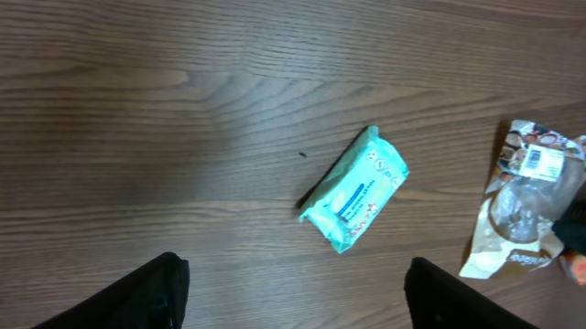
Query: how far ahead of the gripper tips is the crinkly green-and-blue plastic packet along its axis
Tell me briefly.
Result: The gripper's remaining advance to be level with the crinkly green-and-blue plastic packet is 18.8cm.
